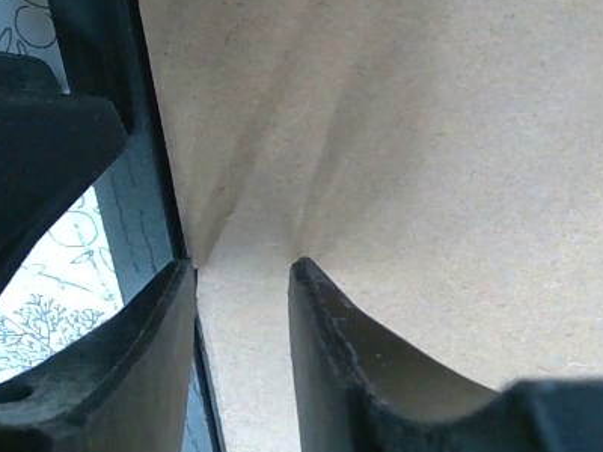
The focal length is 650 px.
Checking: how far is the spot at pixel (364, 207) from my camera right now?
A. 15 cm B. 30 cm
A
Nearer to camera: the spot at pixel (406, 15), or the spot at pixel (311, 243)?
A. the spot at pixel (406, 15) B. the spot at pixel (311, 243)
A
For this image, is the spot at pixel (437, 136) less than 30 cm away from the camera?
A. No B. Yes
B
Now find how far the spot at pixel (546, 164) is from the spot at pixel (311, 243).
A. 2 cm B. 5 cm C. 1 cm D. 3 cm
B
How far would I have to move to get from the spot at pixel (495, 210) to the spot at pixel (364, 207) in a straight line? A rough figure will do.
3 cm.
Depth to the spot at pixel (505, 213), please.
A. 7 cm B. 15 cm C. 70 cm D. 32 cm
B
